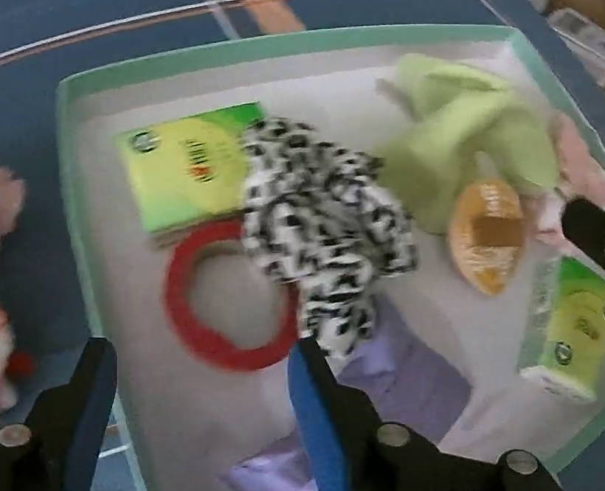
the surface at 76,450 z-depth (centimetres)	7.1
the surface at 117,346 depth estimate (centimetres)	15.8
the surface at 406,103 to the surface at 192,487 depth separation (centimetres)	9.9
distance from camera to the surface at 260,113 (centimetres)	18.9
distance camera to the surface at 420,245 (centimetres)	21.0
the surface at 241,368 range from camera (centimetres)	15.6
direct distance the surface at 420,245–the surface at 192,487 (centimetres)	14.3
